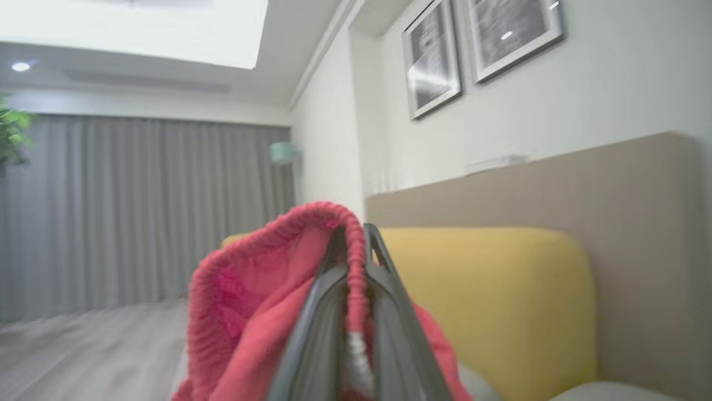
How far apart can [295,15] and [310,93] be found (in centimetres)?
82.3

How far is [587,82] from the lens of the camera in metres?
0.930

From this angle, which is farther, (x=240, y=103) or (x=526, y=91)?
(x=240, y=103)

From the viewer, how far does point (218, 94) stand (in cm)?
324.4

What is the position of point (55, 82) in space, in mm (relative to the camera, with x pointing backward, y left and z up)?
(-2579, 3070, 1340)

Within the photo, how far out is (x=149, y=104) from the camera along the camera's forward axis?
9.869 feet

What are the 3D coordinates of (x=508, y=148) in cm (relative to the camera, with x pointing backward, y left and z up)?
(-121.4, -68.7, 28.9)

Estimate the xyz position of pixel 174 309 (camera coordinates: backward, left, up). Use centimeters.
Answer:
(-257.2, 174.5, -92.9)

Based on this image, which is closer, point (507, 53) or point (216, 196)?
point (507, 53)

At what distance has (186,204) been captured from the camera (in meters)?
3.150

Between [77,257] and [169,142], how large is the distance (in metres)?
1.519

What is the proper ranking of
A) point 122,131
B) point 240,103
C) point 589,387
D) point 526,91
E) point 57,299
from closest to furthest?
point 589,387 → point 526,91 → point 57,299 → point 122,131 → point 240,103

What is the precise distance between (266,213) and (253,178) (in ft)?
1.586

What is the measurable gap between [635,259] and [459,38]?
1298mm

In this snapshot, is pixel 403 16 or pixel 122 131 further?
pixel 122 131

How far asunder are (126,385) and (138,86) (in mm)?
3025

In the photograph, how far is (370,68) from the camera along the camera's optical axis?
2045 millimetres

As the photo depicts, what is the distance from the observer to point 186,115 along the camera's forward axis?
10.408ft

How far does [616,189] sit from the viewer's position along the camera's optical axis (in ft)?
2.219

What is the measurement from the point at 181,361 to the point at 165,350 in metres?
0.251

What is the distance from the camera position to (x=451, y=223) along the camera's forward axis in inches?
47.30

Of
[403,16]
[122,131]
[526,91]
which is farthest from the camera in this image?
[122,131]

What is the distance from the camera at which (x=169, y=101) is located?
3102 millimetres
